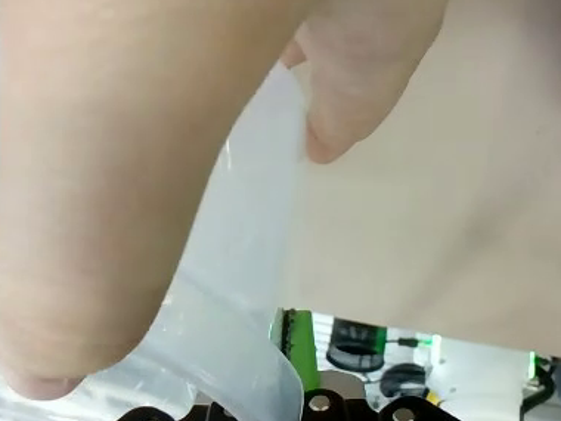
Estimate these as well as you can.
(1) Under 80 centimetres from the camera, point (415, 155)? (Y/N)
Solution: Y
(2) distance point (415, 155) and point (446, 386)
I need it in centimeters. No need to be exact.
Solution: 39 centimetres
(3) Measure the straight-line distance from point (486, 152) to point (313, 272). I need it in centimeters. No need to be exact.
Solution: 20 centimetres
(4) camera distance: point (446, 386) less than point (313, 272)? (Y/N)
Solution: N
